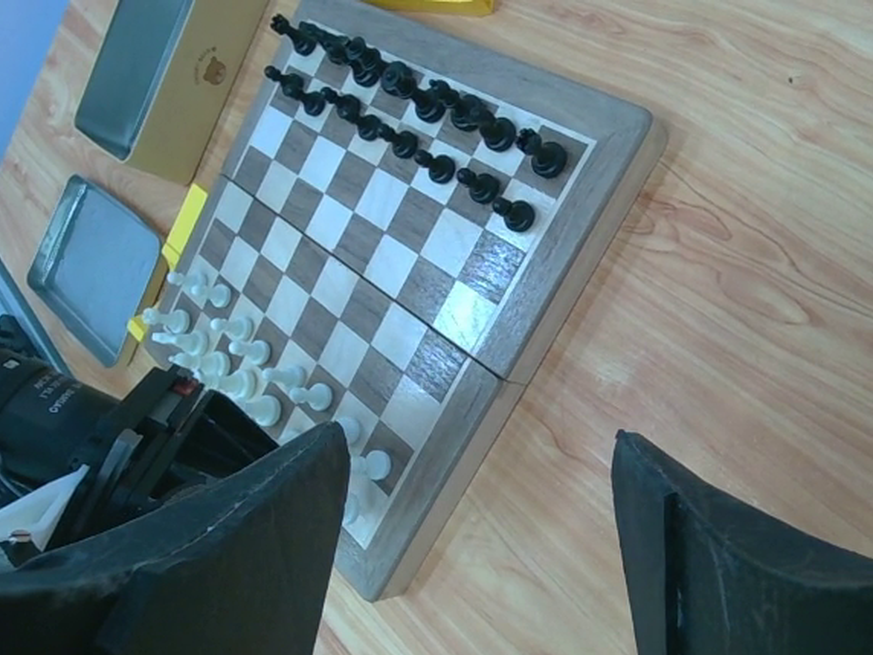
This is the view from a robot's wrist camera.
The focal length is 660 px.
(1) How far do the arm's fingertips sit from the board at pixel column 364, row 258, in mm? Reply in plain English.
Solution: The gap from the gripper tips to the board at pixel column 364, row 258 is around 257 millimetres.
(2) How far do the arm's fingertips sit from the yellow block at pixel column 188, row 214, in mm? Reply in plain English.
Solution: The gap from the gripper tips to the yellow block at pixel column 188, row 214 is around 424 millimetres.
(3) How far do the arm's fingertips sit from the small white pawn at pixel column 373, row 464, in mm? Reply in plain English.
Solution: The gap from the gripper tips to the small white pawn at pixel column 373, row 464 is around 218 millimetres.
